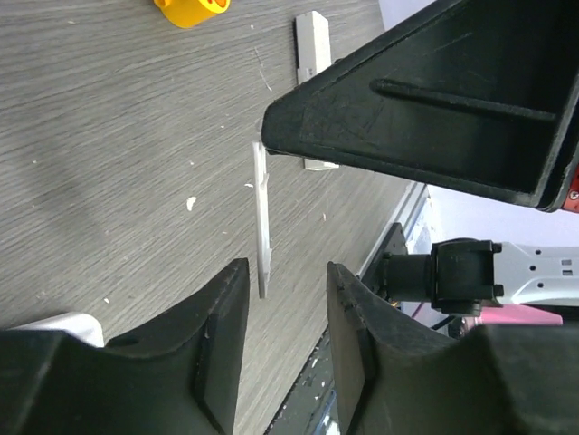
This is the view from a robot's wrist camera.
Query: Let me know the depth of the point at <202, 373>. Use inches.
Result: 2.9 inches
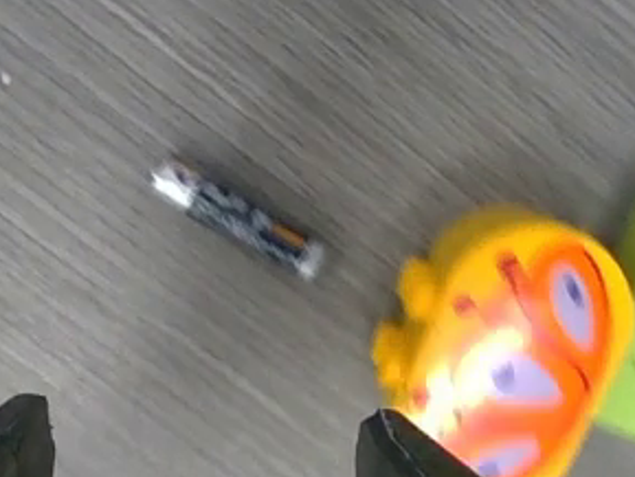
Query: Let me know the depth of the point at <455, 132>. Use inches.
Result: 8.7 inches
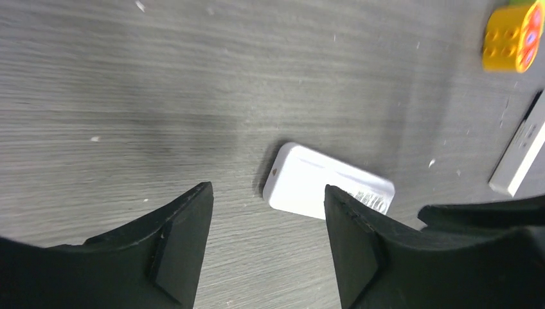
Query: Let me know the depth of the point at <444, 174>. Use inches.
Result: 12.9 inches
